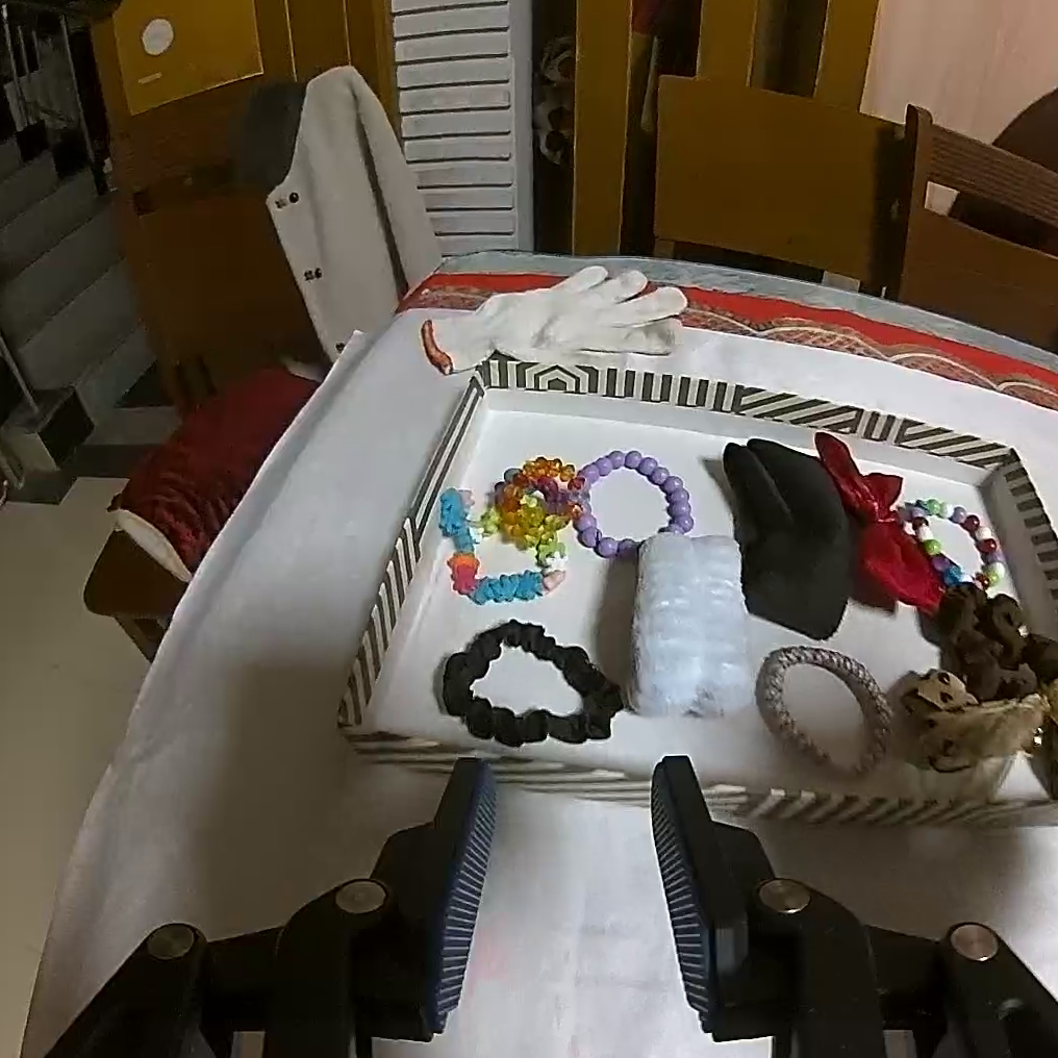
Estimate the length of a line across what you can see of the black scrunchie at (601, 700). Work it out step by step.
Physical span ≈ 7.0 cm
Edges: (456, 653), (608, 737)
Apparent span = √((608 - 456)² + (737 - 653)²) = 174 px
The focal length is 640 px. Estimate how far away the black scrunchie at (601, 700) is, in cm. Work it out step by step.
Distance from the camera = focal length × physical span / apparent span = 640 × 7.0 / 174 = 25.7 cm
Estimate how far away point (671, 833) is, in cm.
10.0
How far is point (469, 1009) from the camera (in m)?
0.190
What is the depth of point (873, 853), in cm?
22.4
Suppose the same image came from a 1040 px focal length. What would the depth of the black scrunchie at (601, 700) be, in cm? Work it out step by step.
Distance from the camera = focal length × physical span / apparent span = 1040 × 7.0 / 174 = 41.8 cm
